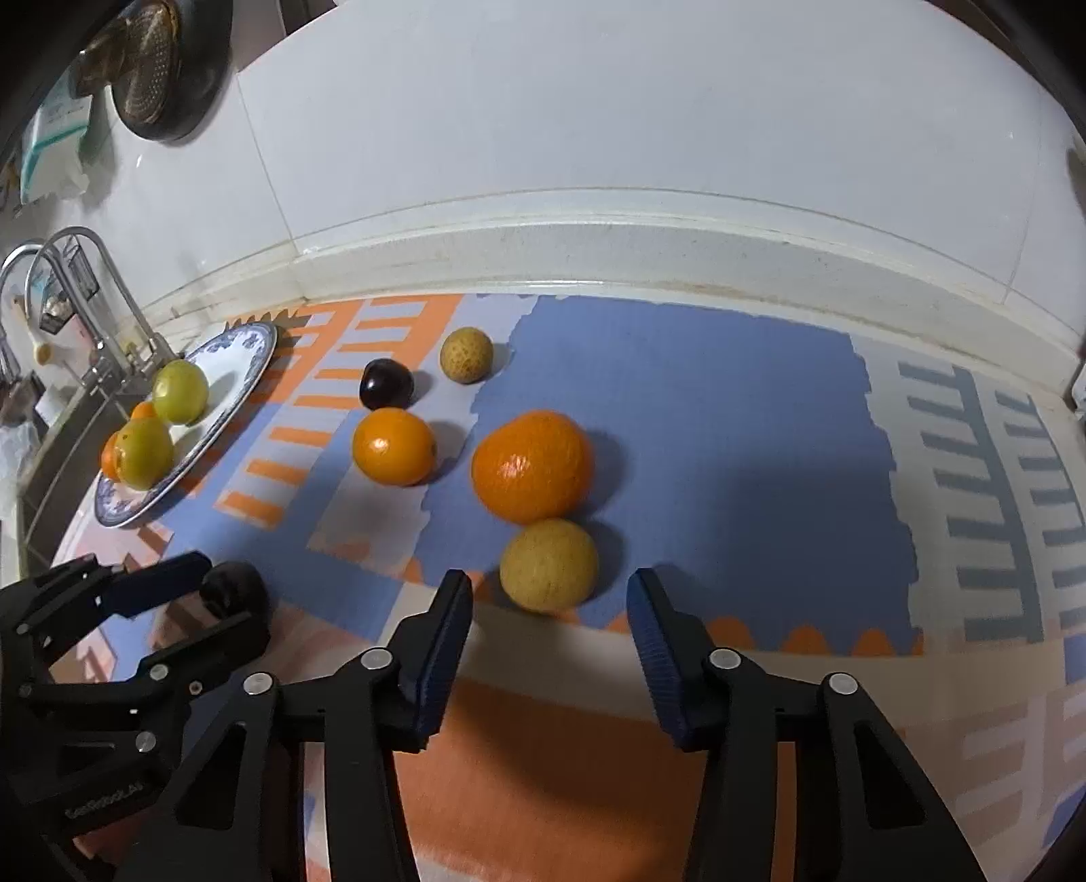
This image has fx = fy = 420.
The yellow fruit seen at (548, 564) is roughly 2.9 cm across.
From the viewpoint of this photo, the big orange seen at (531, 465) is 12.3 cm away.
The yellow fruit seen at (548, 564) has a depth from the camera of 11.2 cm.
